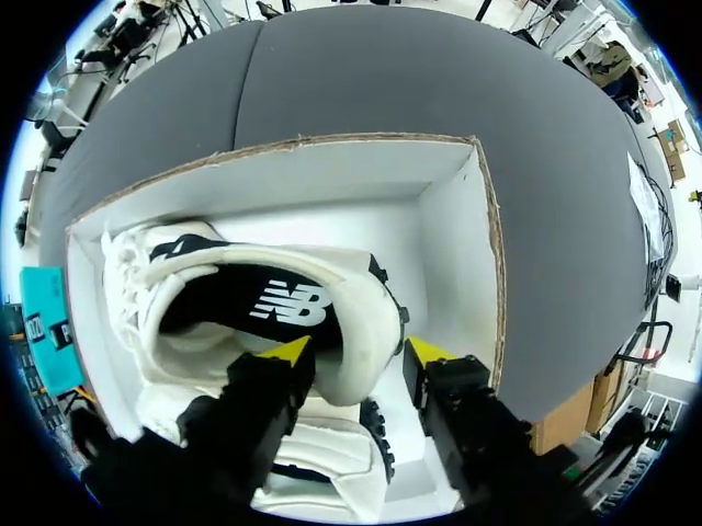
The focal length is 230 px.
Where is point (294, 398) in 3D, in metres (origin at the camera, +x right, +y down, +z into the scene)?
(-0.023, 0.053, 0.073)

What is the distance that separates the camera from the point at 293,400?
2.83 inches

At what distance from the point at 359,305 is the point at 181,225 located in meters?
0.168

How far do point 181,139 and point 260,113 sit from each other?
11.1cm

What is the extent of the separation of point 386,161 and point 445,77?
0.218 m

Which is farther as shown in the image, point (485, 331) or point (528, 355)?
point (528, 355)

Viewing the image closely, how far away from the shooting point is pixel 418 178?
135mm

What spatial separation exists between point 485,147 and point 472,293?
182 mm

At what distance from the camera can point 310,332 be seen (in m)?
0.139

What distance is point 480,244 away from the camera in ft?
0.327

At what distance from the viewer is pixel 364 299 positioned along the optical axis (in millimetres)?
96

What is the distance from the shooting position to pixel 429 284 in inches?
7.08

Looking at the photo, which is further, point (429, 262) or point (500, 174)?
point (500, 174)

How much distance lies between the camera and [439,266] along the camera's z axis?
0.157m

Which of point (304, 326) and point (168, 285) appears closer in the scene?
point (168, 285)

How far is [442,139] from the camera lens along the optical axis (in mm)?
91

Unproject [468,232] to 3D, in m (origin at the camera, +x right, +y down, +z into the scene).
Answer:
(0.059, -0.013, 0.110)
